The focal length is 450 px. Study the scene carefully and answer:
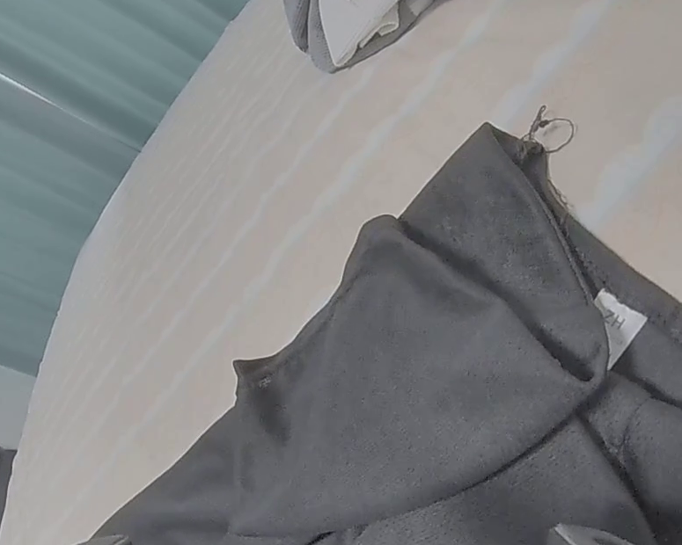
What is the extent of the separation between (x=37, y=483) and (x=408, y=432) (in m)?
0.809

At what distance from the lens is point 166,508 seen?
0.256m

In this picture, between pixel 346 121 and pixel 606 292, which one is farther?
pixel 346 121

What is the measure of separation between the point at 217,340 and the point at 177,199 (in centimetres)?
36.2

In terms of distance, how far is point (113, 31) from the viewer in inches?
53.16

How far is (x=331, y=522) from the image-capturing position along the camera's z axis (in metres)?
0.156

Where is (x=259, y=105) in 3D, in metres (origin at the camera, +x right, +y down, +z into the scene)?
(-0.095, -0.199, 0.524)

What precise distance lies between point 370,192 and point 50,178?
1.836 meters

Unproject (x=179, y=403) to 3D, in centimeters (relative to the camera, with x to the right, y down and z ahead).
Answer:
(-12.9, 10.3, 34.1)

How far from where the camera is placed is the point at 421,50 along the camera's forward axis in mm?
295

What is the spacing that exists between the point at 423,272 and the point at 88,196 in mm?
1909

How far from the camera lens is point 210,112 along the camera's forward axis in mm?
734

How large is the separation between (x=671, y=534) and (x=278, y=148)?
392mm

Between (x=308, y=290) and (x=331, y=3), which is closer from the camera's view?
(x=308, y=290)

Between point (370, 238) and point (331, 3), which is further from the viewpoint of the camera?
point (331, 3)

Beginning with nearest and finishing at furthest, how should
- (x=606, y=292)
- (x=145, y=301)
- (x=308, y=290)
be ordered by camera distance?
(x=606, y=292)
(x=308, y=290)
(x=145, y=301)

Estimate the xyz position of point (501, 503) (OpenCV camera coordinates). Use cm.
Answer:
(4.8, 6.7, 12.1)

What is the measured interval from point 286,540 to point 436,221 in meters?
0.151

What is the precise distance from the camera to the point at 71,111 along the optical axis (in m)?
1.486

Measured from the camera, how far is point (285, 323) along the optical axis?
0.273 m

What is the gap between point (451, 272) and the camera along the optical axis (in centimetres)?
16.6

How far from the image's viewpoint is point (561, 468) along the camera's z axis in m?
0.114

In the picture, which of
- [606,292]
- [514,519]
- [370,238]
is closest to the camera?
[514,519]
